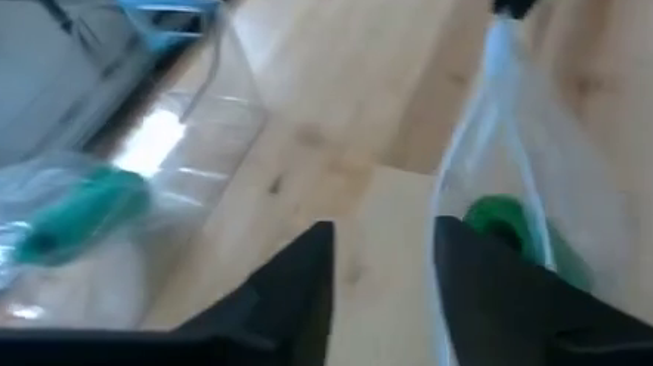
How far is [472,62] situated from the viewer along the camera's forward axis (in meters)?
0.398

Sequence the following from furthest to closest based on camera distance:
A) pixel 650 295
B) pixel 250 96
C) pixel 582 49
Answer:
pixel 250 96, pixel 582 49, pixel 650 295

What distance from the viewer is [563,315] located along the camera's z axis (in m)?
0.062

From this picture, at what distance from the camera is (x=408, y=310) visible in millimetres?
296

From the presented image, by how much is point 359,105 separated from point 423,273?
163 millimetres

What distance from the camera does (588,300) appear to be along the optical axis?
2.63 inches

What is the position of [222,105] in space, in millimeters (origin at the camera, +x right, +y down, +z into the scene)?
(-100, -75, 458)

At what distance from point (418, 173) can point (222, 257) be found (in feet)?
0.515

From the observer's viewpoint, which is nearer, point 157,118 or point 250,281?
point 250,281

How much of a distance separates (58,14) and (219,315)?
2.626 meters

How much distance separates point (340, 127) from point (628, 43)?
23.7 centimetres

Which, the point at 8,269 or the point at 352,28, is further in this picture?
the point at 352,28

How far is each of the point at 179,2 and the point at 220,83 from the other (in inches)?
4.23

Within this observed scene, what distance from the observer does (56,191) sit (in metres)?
0.331

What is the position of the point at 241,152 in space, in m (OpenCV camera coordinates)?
(-0.073, -0.026, 0.413)

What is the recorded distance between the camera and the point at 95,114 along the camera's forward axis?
47.8cm

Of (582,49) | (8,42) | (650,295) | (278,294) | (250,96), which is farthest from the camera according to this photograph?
(8,42)

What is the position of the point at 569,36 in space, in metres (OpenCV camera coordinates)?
(0.201, -0.122, 0.385)

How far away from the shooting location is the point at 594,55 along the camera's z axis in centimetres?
36.6

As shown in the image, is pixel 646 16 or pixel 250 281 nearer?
pixel 250 281

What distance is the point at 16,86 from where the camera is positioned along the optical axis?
2.396m

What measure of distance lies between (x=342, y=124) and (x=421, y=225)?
11.9 centimetres

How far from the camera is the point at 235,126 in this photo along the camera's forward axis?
43.6cm
